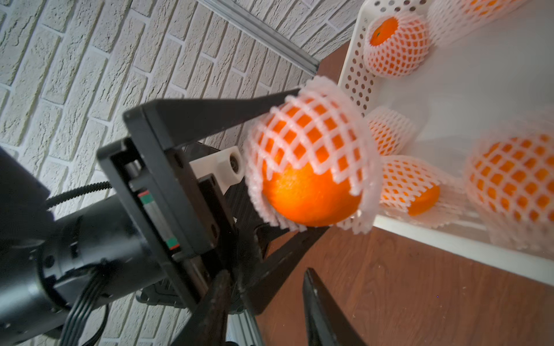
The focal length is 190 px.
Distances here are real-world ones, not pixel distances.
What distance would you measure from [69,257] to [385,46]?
38.2 cm

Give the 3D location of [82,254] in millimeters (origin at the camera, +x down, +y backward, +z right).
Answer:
(44, -107, -102)

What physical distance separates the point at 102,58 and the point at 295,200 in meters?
0.618

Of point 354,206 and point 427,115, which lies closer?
point 354,206

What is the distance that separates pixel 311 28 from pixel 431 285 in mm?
585

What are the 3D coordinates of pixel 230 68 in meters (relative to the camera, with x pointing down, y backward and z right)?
(-0.282, -0.577, -0.110)

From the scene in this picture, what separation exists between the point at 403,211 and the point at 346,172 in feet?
0.450

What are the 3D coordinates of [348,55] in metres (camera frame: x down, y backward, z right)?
(-0.183, -0.333, 0.139)

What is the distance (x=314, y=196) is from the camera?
3.78 inches

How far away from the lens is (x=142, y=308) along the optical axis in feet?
1.784

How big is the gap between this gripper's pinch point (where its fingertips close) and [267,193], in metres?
0.041

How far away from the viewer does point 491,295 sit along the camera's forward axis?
16.2 centimetres

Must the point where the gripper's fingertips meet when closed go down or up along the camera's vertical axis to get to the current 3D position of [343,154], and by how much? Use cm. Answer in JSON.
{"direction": "up", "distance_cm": 5.7}

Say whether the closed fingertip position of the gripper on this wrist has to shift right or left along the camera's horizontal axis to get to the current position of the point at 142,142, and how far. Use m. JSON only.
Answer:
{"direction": "left", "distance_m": 0.056}

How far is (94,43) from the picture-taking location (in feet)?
1.522

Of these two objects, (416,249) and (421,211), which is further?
(416,249)

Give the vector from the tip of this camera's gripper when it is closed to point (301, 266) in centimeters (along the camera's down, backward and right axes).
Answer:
(12.7, -28.8, 6.6)

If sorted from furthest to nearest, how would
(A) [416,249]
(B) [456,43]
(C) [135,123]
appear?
1. (B) [456,43]
2. (A) [416,249]
3. (C) [135,123]

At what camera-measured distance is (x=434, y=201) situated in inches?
7.63

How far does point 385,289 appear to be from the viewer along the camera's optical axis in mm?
236

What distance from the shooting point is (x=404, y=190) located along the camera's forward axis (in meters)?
0.189

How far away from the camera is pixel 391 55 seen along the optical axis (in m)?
0.274

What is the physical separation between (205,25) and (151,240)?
0.621 meters

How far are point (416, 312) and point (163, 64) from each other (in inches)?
26.28

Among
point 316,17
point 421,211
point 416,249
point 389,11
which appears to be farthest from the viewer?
point 316,17

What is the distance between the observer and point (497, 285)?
161 millimetres
